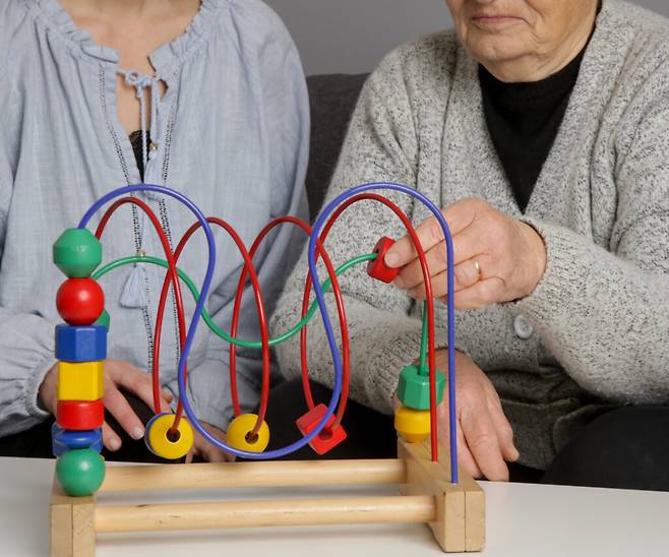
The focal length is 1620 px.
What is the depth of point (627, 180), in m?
1.35
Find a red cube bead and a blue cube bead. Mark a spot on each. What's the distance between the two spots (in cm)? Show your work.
Red cube bead: at (324, 433), depth: about 108.6 cm
Blue cube bead: at (80, 343), depth: about 99.2 cm
Difference in the image plane: about 16.2 cm
Depth difference = 108.6 - 99.2 = 9.4 cm
Straight-line distance = sqrt(difference in the image plane^2 + depth difference^2) = sqrt(16.2^2 + 9.4^2) = 18.7 cm
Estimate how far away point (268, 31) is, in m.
1.58
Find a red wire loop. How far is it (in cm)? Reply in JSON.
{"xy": [428, 301], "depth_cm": 101.7}
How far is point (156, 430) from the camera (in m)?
1.06
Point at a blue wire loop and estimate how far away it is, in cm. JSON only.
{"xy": [322, 313], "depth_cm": 98.3}
